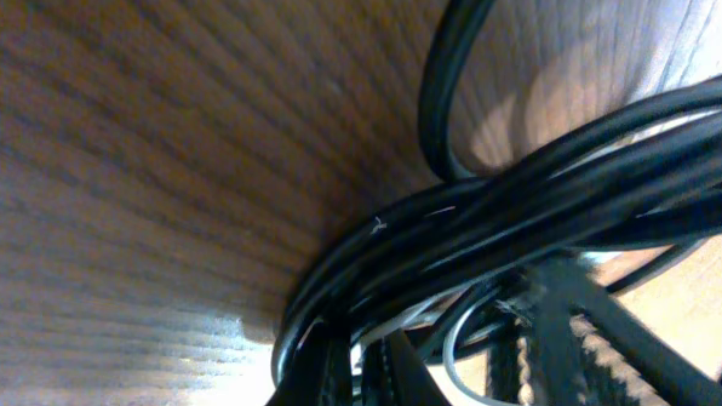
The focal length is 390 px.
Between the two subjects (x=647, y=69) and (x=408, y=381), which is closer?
(x=408, y=381)

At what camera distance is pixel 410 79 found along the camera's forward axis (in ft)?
0.224

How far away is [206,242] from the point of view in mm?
63

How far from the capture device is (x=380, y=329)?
8.6 cm

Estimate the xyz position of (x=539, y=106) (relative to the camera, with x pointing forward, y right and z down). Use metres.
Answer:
(0.099, 0.045, -0.024)

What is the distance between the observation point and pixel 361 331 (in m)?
0.087

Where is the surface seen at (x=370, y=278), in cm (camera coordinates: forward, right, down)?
(8.7, 0.2, 1.7)

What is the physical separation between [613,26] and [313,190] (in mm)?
83

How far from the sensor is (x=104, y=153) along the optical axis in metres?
0.046

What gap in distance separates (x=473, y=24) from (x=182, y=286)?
0.065 m

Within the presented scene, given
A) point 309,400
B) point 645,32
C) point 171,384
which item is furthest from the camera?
point 645,32

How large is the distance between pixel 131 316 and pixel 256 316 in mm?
26

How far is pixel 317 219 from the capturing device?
0.252 feet

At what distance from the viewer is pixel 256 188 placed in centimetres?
6.3

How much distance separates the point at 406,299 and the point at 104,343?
0.057 m

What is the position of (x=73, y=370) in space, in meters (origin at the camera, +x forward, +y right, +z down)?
(0.063, -0.047, 0.028)

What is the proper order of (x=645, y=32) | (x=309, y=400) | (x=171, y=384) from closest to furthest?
(x=309, y=400) → (x=171, y=384) → (x=645, y=32)

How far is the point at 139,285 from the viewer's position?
0.200 ft

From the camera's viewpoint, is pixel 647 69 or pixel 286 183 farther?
pixel 647 69

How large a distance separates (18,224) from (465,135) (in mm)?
79

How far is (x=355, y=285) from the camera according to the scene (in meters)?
0.088

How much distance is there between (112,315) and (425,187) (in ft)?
0.220

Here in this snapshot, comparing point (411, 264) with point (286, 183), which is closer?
point (286, 183)
